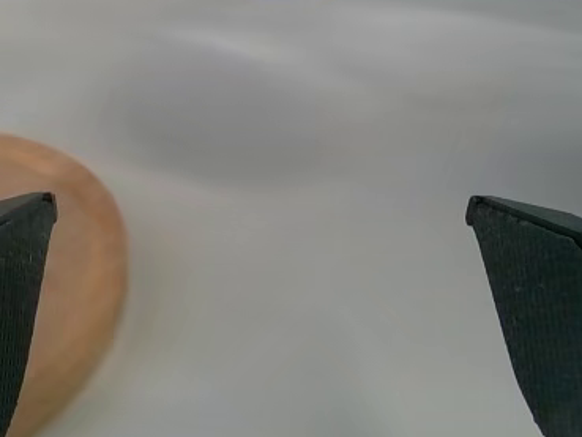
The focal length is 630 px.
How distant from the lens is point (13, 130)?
237 mm

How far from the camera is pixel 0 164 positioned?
0.21 metres

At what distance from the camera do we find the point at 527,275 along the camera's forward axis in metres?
0.09

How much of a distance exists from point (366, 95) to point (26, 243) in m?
0.21

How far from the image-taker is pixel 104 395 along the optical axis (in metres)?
0.17

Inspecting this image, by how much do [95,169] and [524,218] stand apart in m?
0.17

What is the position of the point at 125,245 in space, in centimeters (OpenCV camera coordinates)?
(-5.1, 0.8, 18.9)

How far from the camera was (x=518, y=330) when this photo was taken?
0.09 metres

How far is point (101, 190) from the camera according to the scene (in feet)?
0.67

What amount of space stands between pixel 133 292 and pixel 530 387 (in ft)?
0.42

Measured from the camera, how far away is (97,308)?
17.3 centimetres

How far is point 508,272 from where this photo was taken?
9.8cm

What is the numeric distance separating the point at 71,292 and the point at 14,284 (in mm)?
98

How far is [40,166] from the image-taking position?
20.8 centimetres

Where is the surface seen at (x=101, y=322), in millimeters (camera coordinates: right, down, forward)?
(-52, 29, 170)

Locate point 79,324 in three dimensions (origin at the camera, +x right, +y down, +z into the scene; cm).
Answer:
(-5.8, 2.9, 16.9)
